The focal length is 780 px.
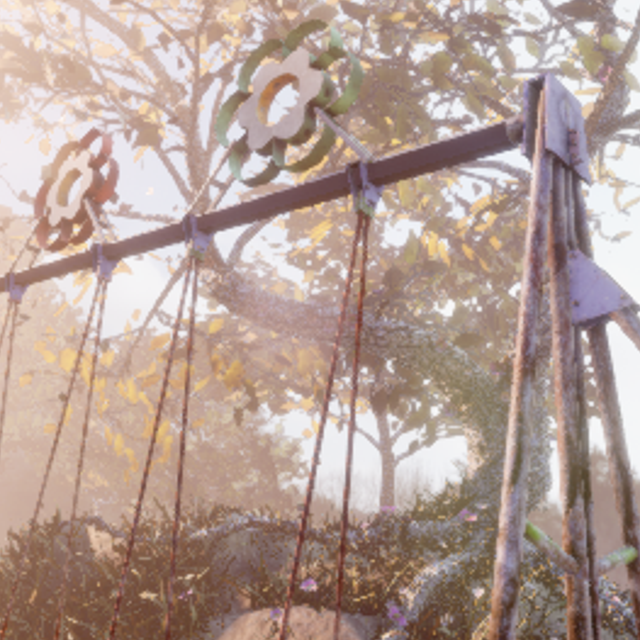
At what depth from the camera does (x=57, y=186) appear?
6.82 meters

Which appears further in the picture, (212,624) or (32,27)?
(32,27)

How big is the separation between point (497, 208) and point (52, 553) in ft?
63.7

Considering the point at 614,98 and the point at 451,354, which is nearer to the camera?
the point at 451,354

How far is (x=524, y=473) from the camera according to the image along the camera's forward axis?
3068 mm

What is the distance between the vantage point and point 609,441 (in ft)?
12.5

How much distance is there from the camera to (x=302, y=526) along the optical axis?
12.7 feet

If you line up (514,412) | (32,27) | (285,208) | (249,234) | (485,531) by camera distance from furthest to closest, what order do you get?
(249,234), (485,531), (32,27), (285,208), (514,412)

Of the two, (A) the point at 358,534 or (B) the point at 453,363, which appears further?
(B) the point at 453,363

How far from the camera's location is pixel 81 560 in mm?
16476

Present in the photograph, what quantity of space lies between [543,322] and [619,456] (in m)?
17.8

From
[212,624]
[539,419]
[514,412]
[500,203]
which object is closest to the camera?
[514,412]

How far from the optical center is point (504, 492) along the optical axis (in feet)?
10.0

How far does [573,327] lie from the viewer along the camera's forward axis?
360 centimetres

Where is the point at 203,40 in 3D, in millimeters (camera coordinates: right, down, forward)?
(-3499, -8442, 22363)

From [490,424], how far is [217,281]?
774 cm

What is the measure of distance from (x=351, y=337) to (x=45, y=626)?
990 cm

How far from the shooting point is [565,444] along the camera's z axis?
3.44 meters

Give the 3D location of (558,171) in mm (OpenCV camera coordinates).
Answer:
(1029, -698, 3779)

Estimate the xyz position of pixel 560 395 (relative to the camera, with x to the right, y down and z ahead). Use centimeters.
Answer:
(92, 27, 350)

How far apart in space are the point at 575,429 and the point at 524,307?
51cm

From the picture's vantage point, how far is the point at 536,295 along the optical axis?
3391mm

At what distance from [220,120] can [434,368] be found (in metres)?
16.3
